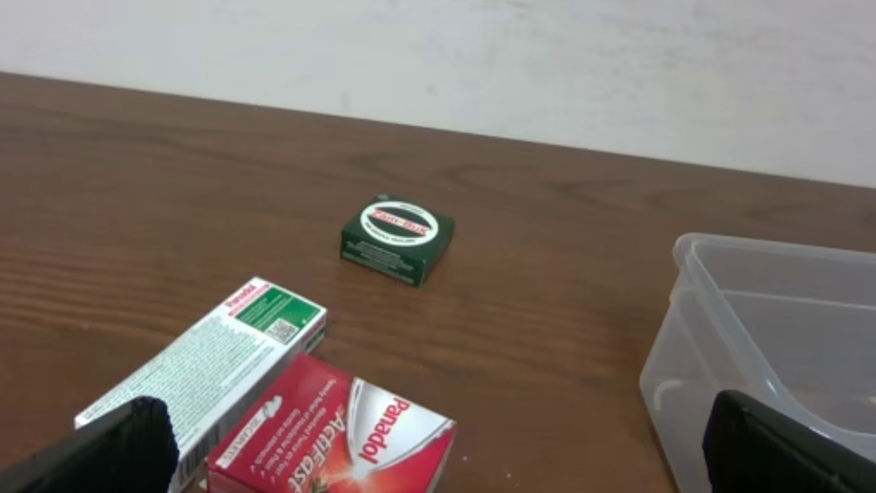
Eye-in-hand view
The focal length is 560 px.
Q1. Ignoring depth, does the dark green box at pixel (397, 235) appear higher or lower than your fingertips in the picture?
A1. Higher

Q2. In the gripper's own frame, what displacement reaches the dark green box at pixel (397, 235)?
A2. Left: 0.8 inches, down: 4.1 inches, forward: 10.9 inches

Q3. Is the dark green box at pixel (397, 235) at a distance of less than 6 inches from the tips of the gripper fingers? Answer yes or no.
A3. No

